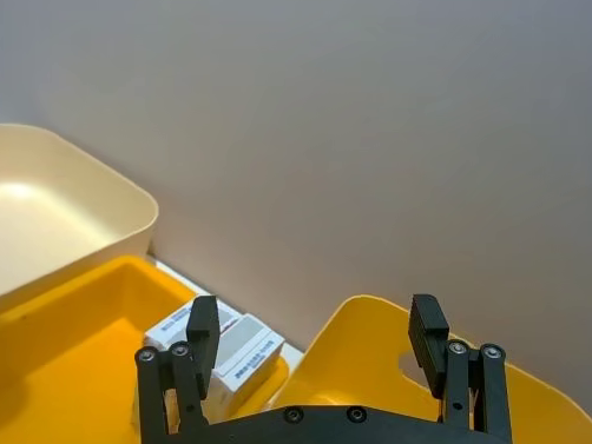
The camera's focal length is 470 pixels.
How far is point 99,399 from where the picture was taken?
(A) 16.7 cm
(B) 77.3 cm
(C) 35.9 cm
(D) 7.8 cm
C
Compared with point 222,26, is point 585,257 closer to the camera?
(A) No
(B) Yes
B
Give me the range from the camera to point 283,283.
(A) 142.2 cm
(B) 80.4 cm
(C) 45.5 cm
C
